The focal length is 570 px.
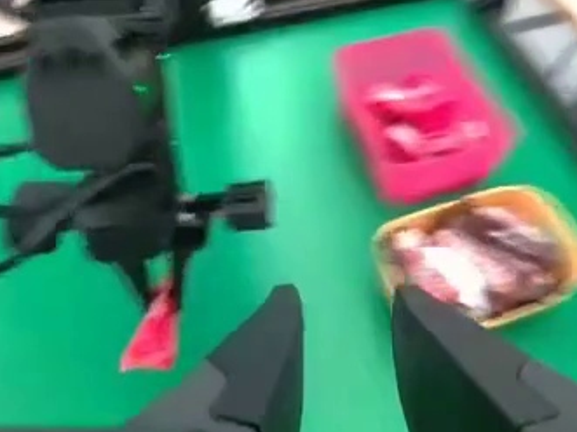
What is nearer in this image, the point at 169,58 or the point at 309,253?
the point at 309,253

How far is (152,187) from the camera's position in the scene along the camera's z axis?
0.344 metres

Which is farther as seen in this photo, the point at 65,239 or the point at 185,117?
the point at 185,117

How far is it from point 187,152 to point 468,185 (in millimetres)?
297

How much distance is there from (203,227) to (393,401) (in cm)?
20.2

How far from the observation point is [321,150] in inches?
23.99

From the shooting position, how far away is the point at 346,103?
0.622 metres

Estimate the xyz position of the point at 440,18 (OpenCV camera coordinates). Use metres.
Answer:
(0.197, -0.257, 0.737)

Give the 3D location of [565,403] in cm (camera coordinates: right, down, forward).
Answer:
(3.1, 2.1, 6.2)

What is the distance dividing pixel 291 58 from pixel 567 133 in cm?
32.9

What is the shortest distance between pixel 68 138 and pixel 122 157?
1.10 inches

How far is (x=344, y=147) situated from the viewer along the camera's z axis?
0.611 metres

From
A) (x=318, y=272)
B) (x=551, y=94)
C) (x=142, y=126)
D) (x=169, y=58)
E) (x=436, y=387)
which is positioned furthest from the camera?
(x=169, y=58)

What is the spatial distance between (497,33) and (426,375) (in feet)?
2.316

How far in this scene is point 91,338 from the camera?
492 mm

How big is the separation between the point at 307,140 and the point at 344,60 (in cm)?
9.4

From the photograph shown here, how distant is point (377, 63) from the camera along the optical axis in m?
0.633

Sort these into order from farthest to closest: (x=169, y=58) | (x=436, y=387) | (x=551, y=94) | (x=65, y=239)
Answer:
(x=169, y=58) → (x=551, y=94) → (x=65, y=239) → (x=436, y=387)

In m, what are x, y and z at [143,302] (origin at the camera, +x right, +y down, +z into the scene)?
(-0.112, 0.066, 0.436)

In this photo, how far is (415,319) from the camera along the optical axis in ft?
0.290

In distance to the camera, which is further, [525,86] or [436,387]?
[525,86]

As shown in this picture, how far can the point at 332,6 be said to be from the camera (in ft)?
2.461

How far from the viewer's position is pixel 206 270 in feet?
1.723
